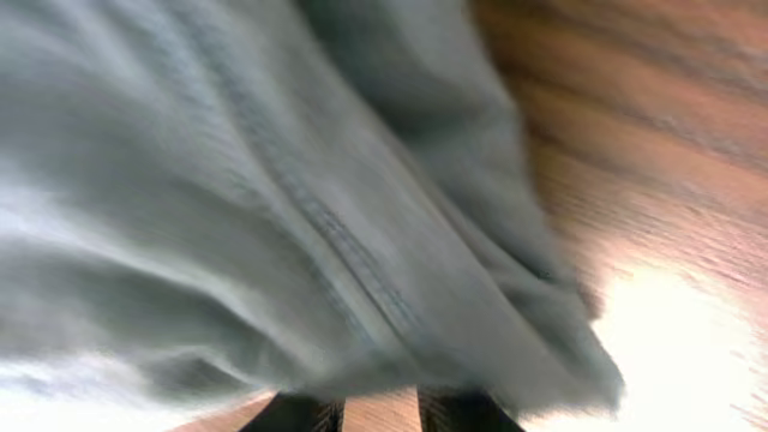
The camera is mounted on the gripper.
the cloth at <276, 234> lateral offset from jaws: left by 2.0cm
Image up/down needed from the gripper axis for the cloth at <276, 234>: up
